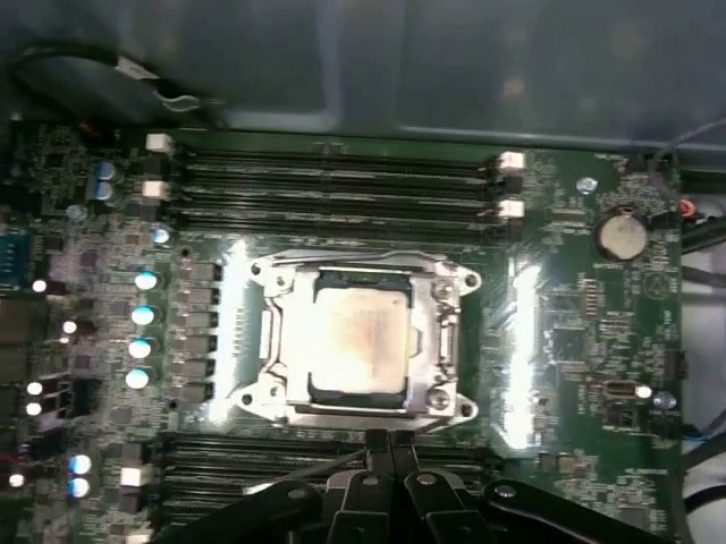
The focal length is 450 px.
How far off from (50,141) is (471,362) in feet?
0.697

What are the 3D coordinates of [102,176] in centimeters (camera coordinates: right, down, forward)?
(-11.1, -4.3, 19.2)

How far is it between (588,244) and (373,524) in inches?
6.36

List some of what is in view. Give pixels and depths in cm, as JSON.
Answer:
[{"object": "cpu cover", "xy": [440, 340], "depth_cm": 19.0}, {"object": "thin pale rod", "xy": [323, 462], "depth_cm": 18.7}, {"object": "coin battery", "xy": [622, 235], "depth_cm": 19.5}]

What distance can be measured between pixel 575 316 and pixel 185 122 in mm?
193

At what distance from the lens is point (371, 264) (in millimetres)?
196

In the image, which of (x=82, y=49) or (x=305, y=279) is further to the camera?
(x=305, y=279)

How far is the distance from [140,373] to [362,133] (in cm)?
14.0

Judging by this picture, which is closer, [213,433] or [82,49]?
[82,49]

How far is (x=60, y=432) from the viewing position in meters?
0.189

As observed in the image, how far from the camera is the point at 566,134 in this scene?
0.194m

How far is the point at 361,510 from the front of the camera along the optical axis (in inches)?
3.80

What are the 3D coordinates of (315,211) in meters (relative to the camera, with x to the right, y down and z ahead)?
(-0.020, -0.029, 0.199)

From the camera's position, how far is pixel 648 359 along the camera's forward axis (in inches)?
7.74

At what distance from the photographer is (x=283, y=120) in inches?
7.84

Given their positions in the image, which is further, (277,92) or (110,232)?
(110,232)

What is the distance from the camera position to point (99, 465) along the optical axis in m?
0.188

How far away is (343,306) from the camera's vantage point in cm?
18.9
